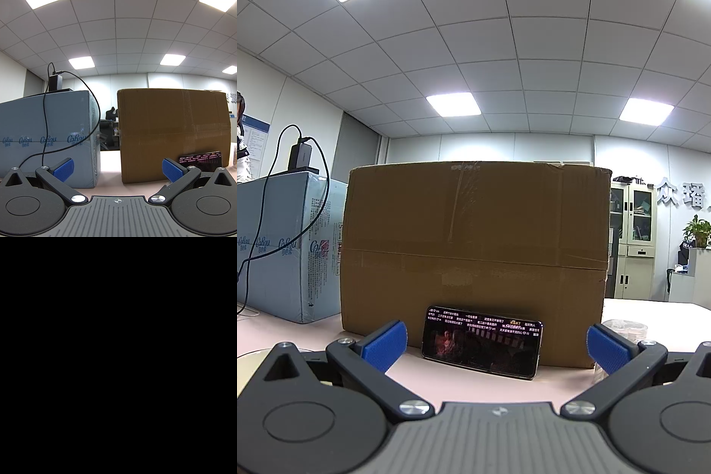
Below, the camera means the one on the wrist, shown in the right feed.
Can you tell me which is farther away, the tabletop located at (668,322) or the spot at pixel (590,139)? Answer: the spot at pixel (590,139)
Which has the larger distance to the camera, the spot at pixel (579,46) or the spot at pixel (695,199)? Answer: the spot at pixel (695,199)
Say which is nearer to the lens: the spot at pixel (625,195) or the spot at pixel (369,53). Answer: the spot at pixel (369,53)
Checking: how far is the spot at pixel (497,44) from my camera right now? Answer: 6.7 feet
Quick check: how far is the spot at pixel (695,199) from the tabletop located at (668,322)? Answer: 12.7 feet
